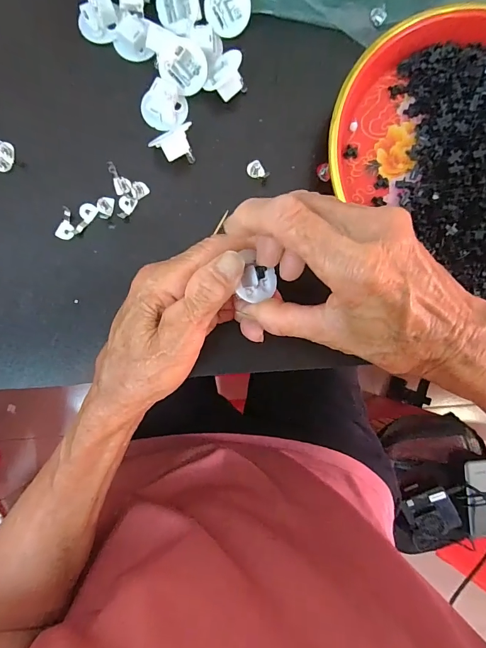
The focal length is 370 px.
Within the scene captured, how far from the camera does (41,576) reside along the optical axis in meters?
0.252

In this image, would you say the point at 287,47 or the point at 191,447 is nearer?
the point at 287,47

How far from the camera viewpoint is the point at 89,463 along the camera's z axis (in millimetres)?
232

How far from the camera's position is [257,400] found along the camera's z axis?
53.4 centimetres

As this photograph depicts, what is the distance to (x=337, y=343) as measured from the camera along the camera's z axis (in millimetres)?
200

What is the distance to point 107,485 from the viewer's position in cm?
25.5

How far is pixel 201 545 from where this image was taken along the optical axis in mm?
262

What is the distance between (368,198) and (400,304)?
0.447 ft

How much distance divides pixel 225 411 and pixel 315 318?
0.362 metres

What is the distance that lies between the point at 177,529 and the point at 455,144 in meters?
0.347

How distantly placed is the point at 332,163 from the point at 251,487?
279mm

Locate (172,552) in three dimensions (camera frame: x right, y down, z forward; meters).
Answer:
(-0.048, 0.157, 0.257)

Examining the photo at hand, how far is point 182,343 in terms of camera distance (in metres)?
0.193

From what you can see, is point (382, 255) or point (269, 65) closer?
point (382, 255)

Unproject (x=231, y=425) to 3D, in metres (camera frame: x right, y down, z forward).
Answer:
(-0.016, 0.144, 0.529)

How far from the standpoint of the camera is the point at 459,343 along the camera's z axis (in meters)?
0.182

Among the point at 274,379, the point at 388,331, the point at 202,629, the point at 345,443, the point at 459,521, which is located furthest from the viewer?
the point at 459,521

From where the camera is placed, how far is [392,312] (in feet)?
0.565

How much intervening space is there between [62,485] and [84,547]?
6.8cm

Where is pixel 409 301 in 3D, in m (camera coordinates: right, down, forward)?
(0.075, -0.010, 0.168)

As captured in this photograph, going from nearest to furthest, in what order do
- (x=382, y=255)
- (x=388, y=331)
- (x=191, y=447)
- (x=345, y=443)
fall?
(x=382, y=255) → (x=388, y=331) → (x=191, y=447) → (x=345, y=443)

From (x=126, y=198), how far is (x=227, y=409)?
0.346 metres

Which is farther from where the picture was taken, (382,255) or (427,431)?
(427,431)
